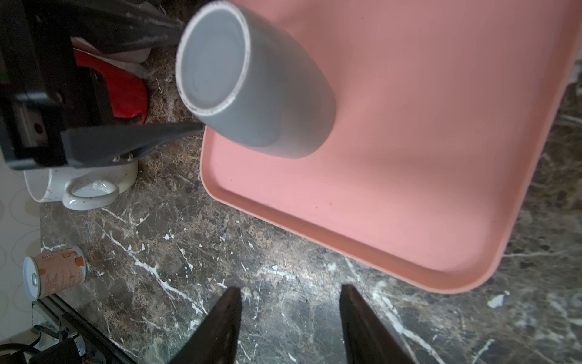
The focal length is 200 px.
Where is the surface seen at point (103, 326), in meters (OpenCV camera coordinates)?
(-0.356, 0.259, 0.385)

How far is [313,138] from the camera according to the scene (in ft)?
0.542

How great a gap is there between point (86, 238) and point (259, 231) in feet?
1.355

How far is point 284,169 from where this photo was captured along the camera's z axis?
202mm

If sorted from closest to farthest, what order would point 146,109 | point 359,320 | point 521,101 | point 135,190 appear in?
point 359,320 → point 521,101 → point 146,109 → point 135,190

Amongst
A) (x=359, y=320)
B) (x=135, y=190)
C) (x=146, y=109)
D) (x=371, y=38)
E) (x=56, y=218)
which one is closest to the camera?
(x=359, y=320)

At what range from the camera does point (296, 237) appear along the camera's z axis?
202 millimetres

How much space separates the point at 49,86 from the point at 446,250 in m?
0.274

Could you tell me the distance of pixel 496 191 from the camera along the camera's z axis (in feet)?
0.437

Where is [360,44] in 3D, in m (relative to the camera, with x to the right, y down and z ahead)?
(0.057, -0.105, 0.167)

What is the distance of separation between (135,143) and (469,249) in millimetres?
236

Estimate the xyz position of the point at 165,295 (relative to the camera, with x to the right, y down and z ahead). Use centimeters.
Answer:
(-18.4, 15.8, 29.6)

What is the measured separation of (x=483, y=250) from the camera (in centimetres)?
13.5

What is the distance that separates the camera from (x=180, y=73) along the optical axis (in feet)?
0.363

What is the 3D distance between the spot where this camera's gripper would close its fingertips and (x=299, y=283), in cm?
11.7

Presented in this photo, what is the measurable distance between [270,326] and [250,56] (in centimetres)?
23.7

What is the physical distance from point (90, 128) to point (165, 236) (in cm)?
20.7

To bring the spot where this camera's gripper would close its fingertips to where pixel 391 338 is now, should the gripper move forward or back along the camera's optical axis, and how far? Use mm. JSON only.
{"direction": "back", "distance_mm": 31}

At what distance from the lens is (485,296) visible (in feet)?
0.461

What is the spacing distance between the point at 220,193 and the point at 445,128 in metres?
0.215

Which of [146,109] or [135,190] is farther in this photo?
[135,190]

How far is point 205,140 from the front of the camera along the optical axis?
0.760ft

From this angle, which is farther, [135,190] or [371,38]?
[135,190]

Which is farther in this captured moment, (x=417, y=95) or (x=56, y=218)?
(x=56, y=218)

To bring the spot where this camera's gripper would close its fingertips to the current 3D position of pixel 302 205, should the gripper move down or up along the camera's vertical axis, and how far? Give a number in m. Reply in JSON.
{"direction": "up", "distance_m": 0.028}

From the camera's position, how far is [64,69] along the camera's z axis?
13.4 cm

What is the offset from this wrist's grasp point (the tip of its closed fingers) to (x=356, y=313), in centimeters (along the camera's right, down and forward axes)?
(2.5, -0.5, -2.1)
